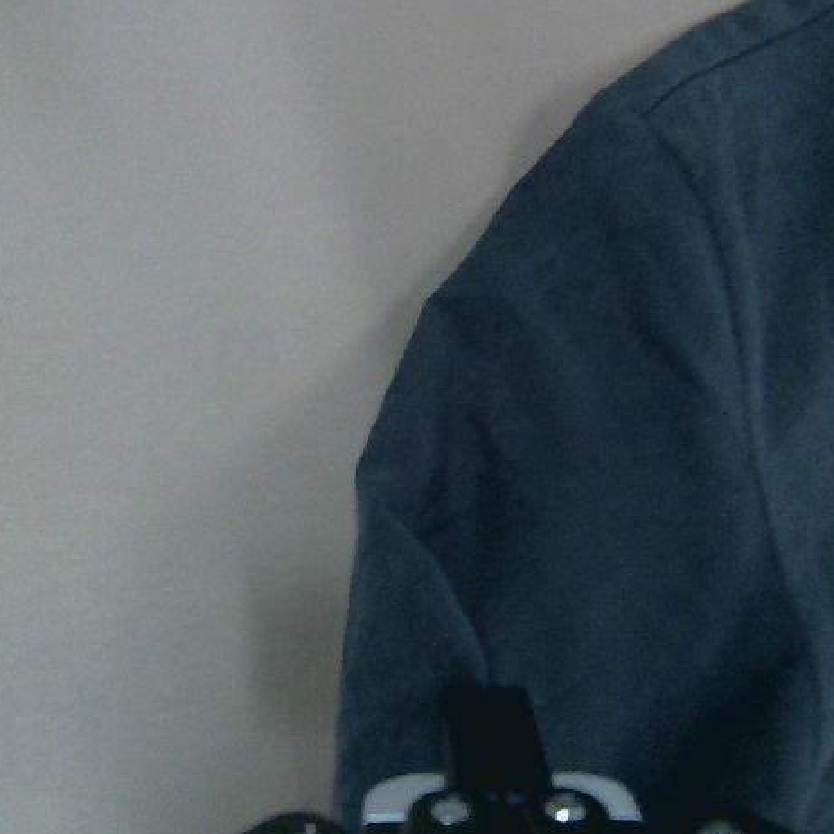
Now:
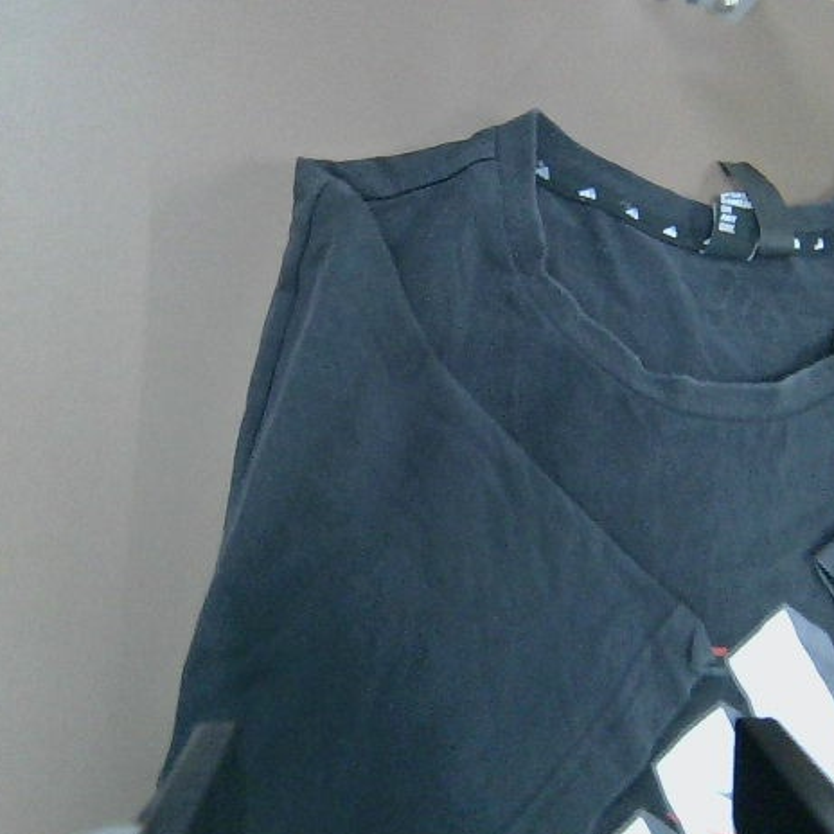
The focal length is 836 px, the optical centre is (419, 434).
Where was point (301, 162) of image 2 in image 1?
out of view
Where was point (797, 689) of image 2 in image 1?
out of view
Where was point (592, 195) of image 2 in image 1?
out of view
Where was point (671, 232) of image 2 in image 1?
out of view
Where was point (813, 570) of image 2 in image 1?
out of view
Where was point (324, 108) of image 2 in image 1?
out of view
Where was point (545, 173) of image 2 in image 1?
out of view
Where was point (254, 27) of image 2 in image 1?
out of view
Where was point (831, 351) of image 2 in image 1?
out of view
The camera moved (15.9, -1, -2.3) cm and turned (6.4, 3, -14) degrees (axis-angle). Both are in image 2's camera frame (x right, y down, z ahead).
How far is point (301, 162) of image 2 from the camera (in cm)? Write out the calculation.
Match in image 1: out of view, so can't triangulate
Depth by eye ≈ 31.2 cm
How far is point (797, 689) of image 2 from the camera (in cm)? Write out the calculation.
Match in image 1: out of view, so can't triangulate
Depth by eye ≈ 29.8 cm
